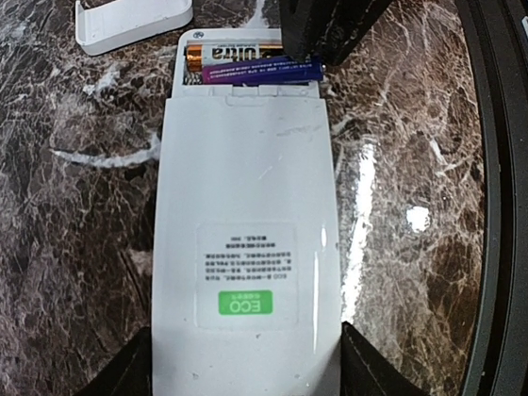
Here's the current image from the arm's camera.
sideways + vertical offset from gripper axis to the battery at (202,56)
Left 16 mm / up 79 mm
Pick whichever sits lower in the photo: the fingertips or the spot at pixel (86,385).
The spot at pixel (86,385)
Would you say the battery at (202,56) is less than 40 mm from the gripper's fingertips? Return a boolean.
False
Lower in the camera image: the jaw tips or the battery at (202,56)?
The jaw tips
